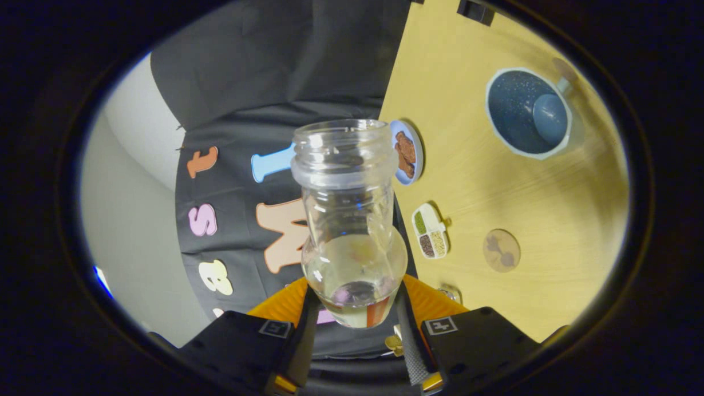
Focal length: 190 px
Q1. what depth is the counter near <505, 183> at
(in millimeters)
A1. 200 millimeters.

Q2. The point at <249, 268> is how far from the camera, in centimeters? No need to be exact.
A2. 74 centimeters.

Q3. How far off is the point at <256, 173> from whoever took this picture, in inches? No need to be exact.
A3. 35 inches.

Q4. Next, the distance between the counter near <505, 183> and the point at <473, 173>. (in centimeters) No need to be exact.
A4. 7 centimeters.

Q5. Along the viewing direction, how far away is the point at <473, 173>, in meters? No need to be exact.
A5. 0.27 meters.

